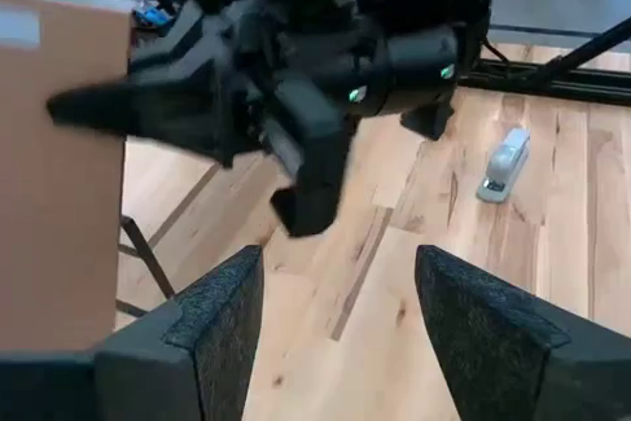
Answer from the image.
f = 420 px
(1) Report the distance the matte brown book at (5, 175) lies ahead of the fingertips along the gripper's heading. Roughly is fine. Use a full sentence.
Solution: The forward distance from the fingertips along the gripper's pointing direction to the matte brown book at (5, 175) is 3 inches.
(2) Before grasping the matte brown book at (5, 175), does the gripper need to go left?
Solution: yes
